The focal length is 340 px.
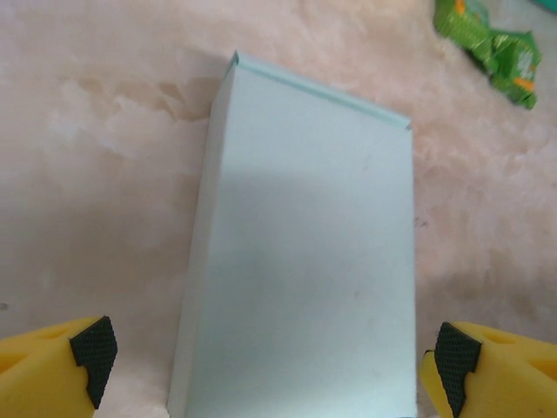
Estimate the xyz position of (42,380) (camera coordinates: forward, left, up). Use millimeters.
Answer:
(66, 45, -33)

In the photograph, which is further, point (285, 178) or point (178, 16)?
point (178, 16)

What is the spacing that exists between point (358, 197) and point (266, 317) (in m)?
0.070

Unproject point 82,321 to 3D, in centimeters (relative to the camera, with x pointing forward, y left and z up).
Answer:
(8.6, 4.8, -2.8)

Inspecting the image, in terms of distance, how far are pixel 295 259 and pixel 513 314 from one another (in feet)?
0.703

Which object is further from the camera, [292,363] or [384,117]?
[384,117]

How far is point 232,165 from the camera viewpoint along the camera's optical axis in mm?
136

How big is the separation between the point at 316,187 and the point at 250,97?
0.158 feet

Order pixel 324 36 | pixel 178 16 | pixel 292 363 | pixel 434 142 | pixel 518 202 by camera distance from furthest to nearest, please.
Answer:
pixel 518 202 > pixel 434 142 > pixel 324 36 > pixel 178 16 > pixel 292 363

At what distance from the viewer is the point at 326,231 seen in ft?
0.487

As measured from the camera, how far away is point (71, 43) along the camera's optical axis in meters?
0.160

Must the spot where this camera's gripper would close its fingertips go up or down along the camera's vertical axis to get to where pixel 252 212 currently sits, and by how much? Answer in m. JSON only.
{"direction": "up", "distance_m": 0.034}

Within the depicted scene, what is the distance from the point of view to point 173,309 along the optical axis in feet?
0.506

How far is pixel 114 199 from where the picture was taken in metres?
0.154

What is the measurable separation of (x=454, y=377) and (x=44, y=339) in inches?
3.87

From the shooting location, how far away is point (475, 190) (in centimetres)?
26.7

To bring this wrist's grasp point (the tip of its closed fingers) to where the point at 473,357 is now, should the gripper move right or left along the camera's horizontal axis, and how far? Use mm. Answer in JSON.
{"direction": "right", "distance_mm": 45}

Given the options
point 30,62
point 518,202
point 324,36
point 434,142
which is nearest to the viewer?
point 30,62

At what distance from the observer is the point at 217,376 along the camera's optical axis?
0.386ft

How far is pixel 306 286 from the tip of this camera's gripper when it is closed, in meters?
0.047

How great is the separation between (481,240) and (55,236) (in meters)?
0.274

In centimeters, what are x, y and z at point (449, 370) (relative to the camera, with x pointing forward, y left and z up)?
(8.7, -4.6, -4.1)

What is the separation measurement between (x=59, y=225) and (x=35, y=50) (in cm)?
8.1

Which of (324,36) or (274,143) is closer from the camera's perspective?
(274,143)

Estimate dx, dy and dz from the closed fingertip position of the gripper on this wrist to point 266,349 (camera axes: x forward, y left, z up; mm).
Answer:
(33, 3, -17)

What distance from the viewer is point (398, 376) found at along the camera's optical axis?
0.487 ft

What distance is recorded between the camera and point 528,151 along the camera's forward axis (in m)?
0.313
